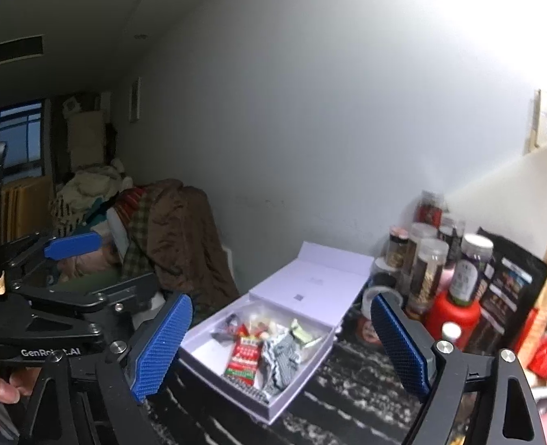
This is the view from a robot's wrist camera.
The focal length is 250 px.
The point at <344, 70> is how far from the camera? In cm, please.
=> 59.2 centimeters
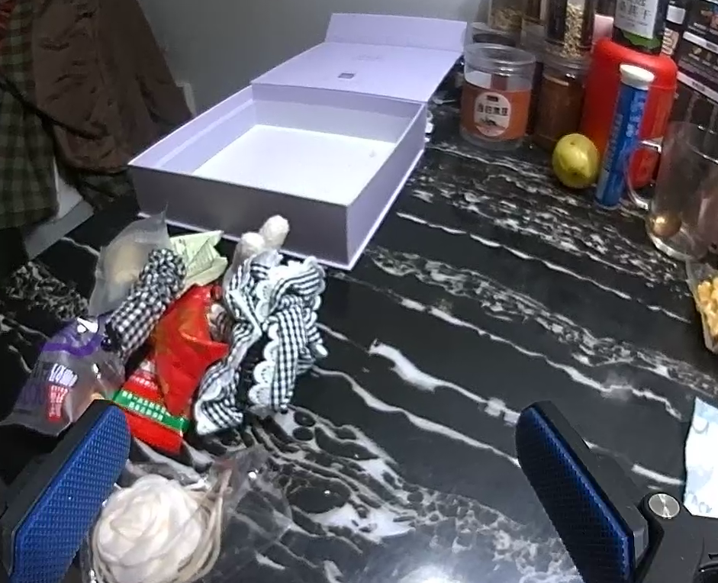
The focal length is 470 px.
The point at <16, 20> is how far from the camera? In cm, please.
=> 60.8 centimeters
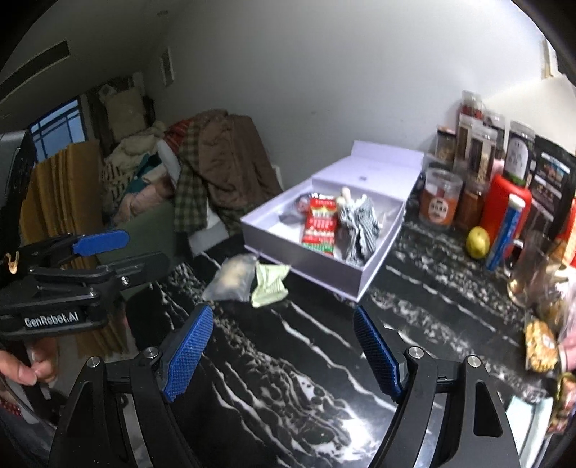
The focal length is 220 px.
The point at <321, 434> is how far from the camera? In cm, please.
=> 15.5 centimeters
